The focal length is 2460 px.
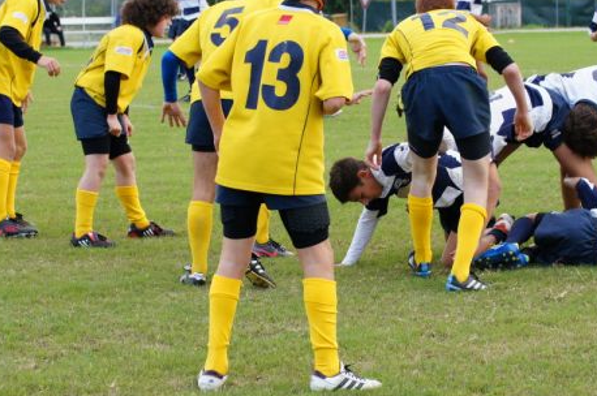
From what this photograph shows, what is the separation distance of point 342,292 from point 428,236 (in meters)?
1.16

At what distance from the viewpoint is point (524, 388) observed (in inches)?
401

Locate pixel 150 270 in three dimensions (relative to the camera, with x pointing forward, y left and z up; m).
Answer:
(15.92, 0.96, -0.47)

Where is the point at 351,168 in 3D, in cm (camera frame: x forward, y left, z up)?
(1496, -32, 18)

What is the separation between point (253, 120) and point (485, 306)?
10.9ft

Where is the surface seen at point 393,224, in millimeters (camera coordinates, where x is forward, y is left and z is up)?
(19055, -733, -207)

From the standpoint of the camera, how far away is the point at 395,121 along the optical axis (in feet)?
107

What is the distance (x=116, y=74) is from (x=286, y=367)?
6229mm

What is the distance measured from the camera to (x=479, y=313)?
510 inches

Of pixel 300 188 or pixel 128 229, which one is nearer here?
pixel 300 188

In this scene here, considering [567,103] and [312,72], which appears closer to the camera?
[312,72]

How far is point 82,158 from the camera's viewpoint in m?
27.5

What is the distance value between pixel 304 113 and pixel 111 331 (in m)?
2.67

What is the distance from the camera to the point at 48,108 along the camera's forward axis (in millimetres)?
39557

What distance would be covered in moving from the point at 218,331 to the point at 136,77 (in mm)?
7158

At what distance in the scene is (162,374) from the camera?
11.0 metres

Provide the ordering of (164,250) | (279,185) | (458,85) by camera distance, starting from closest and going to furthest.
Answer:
(279,185), (458,85), (164,250)

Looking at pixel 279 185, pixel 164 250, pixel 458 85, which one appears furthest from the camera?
pixel 164 250

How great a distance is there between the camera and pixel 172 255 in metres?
17.0

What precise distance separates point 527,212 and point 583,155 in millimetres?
3216

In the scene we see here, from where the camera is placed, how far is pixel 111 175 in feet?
82.7

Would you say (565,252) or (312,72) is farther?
(565,252)

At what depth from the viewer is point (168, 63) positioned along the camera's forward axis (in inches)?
584
